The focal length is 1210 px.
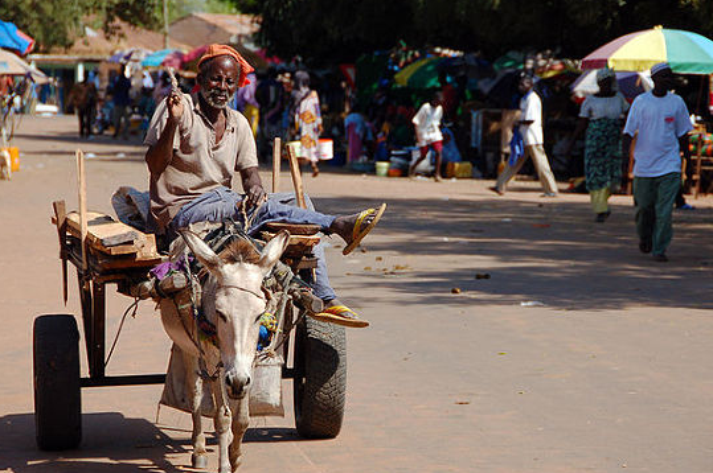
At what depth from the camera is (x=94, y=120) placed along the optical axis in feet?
145

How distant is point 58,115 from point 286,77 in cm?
4233

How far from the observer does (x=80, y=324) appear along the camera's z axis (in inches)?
413

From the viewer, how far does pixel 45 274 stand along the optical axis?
12.4 meters

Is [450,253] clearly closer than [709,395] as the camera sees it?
No

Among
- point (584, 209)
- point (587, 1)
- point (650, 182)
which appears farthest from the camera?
point (587, 1)

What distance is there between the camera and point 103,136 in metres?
42.4

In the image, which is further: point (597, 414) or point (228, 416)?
point (597, 414)

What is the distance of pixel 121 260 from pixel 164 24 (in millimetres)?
67080

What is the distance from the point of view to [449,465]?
6042 mm

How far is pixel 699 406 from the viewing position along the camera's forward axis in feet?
23.8

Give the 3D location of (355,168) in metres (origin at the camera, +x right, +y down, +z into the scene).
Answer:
(-0.03, -1.62, 28.62)

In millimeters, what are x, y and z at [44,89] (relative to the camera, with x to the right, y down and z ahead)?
(-19431, -9180, 75337)

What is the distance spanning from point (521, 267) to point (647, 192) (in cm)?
185

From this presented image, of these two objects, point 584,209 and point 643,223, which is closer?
point 643,223

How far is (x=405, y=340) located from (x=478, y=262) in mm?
4357

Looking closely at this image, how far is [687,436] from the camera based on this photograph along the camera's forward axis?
21.5 ft

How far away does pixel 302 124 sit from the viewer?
25719 millimetres

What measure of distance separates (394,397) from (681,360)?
7.56ft

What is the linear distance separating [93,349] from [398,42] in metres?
27.2

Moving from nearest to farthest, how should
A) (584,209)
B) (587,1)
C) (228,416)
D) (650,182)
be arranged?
(228,416)
(650,182)
(584,209)
(587,1)

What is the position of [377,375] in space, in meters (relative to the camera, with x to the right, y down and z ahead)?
(0.14, 0.94, 8.16)

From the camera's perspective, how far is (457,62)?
2780 cm
